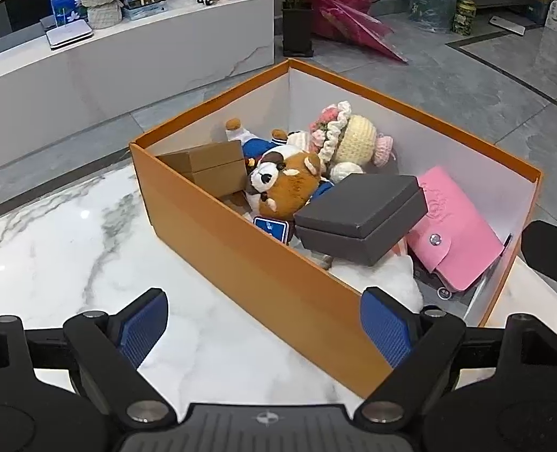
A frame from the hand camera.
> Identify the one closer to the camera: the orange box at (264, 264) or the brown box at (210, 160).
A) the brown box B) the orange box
B
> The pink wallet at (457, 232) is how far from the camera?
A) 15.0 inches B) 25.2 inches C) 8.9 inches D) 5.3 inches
A
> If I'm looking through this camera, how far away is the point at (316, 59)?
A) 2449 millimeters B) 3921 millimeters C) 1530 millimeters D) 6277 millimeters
C
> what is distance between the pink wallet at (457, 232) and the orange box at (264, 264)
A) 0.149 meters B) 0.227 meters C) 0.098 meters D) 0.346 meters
B
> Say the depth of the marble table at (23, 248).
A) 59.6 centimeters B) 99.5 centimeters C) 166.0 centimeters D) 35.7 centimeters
D
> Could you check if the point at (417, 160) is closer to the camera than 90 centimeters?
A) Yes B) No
A
